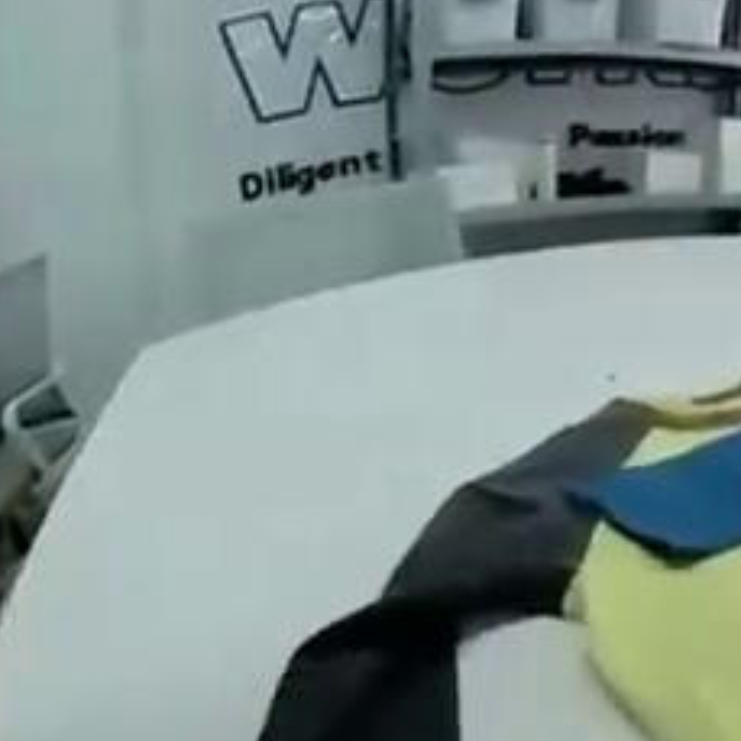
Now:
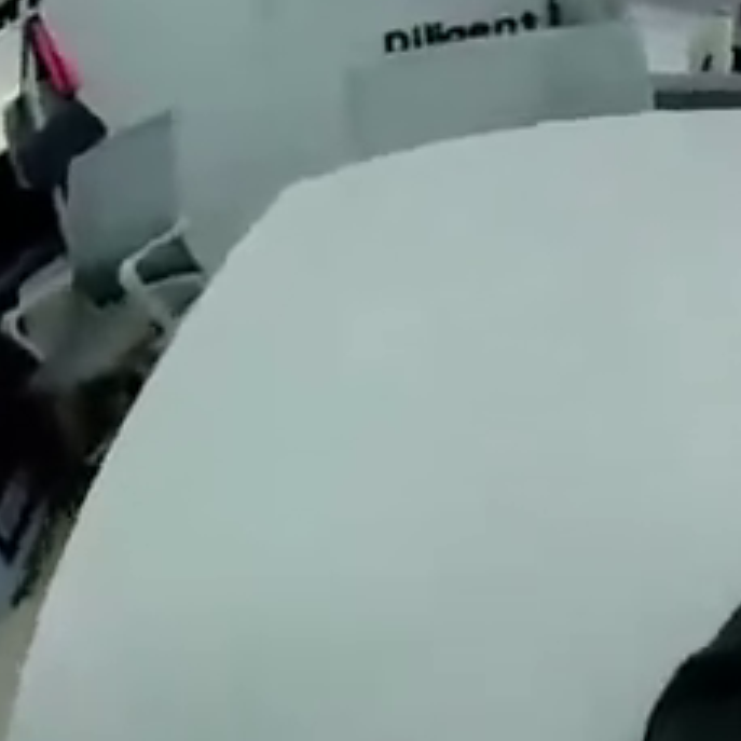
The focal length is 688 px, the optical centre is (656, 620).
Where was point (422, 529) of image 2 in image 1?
[219, 655]
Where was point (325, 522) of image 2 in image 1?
[159, 654]
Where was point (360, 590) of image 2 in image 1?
[180, 698]
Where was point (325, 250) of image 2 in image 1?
[167, 424]
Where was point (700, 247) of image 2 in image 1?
[448, 408]
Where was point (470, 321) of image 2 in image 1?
[265, 493]
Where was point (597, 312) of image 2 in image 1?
[355, 478]
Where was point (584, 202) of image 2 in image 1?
[370, 370]
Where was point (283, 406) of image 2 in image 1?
[132, 567]
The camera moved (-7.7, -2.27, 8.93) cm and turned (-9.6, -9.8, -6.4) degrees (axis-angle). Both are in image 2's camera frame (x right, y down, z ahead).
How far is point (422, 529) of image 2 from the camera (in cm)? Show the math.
Match in image 1: (219, 655)
Lens distortion: too large to triangulate
Depth by eye ≈ 21.5 cm
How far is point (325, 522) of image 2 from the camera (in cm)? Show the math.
Match in image 1: (159, 654)
Lens distortion: too large to triangulate
Depth by eye ≈ 22.0 cm
